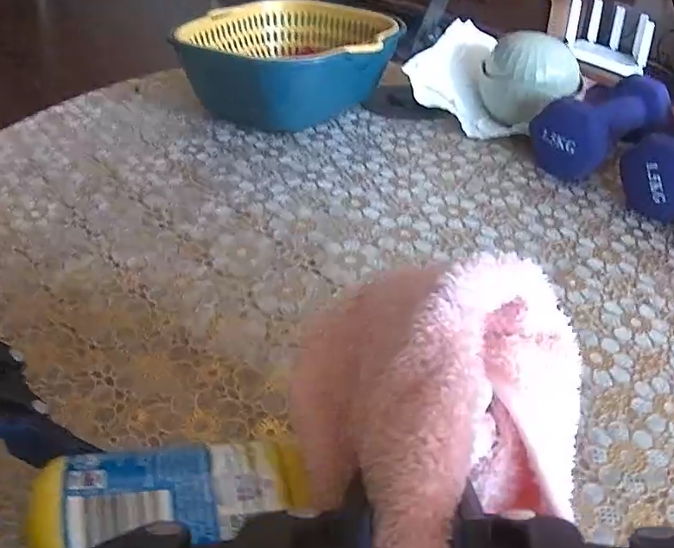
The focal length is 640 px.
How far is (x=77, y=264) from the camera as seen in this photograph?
390 millimetres

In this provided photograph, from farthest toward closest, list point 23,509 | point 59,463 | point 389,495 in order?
point 23,509, point 59,463, point 389,495

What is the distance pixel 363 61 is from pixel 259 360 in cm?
28.7

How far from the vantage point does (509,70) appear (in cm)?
50.8

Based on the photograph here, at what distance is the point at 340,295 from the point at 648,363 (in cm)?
17.7

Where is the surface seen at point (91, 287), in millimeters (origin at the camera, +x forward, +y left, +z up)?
(371, 149, -6)

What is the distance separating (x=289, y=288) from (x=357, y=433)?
0.24 m

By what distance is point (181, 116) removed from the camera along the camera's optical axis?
56.1 centimetres

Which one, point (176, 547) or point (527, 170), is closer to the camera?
point (176, 547)

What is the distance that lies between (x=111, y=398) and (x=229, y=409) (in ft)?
0.20

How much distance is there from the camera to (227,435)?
285mm

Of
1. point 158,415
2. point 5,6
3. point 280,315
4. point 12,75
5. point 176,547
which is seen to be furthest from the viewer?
point 5,6

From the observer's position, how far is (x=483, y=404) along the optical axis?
5.07 inches

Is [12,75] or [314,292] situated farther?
[12,75]

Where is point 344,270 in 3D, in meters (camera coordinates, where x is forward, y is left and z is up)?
(0.384, -0.004, 0.002)

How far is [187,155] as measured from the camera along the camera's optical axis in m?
0.50

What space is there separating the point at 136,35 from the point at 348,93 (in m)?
2.33

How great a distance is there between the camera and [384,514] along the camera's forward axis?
0.362 feet

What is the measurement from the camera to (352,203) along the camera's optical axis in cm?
44.1

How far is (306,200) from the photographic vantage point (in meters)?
0.45

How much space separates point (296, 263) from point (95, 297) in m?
0.12

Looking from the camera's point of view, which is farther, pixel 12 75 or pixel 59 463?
pixel 12 75

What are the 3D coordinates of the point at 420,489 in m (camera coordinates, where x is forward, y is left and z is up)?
(0.112, -0.015, -0.039)
